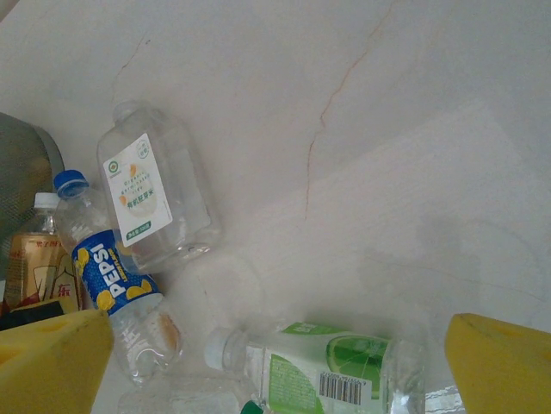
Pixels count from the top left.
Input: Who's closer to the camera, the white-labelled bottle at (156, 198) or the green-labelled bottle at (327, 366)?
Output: The green-labelled bottle.
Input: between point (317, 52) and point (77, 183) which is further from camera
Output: Point (77, 183).
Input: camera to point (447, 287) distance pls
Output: 23.6 cm.
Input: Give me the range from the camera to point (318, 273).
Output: 27.6 cm.
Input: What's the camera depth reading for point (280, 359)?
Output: 22.5 cm.
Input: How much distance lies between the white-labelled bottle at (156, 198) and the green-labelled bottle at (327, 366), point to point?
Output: 18.8 cm.
